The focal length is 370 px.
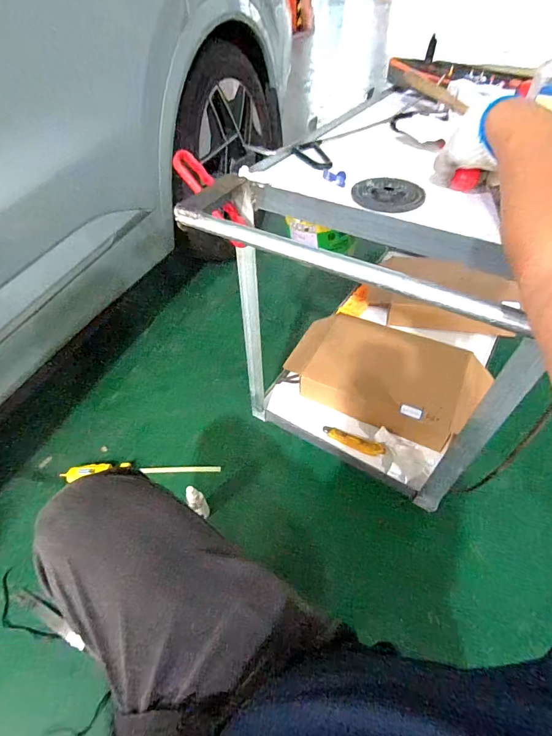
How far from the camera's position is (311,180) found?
0.54 metres

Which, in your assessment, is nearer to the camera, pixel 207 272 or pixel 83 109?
pixel 83 109

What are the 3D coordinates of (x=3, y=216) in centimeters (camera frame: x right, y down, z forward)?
(-54.0, -30.0, 74.3)

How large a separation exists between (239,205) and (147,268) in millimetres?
756

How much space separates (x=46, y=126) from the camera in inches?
30.28

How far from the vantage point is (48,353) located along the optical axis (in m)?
0.96

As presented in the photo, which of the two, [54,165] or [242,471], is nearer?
[54,165]

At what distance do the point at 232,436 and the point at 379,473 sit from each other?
41.2cm

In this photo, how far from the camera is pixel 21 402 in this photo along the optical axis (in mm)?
940

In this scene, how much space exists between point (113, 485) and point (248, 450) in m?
0.58

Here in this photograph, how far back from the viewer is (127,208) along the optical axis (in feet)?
3.31

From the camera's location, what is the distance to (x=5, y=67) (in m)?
0.69

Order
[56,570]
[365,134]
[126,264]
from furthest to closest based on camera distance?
1. [126,264]
2. [365,134]
3. [56,570]

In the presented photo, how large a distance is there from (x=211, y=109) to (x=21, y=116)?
72.9 cm

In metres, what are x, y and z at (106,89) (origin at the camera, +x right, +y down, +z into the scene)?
(-0.384, -0.631, 0.847)

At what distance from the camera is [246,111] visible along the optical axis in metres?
1.49

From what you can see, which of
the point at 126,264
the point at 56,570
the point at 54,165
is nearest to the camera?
the point at 56,570

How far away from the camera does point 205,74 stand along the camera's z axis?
120.5 cm

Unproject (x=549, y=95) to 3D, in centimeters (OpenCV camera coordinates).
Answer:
(39.4, -39.2, 53.9)

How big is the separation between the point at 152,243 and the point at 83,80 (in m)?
0.43

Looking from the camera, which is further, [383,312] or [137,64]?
[383,312]

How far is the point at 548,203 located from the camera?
0.27 meters

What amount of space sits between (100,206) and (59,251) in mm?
159
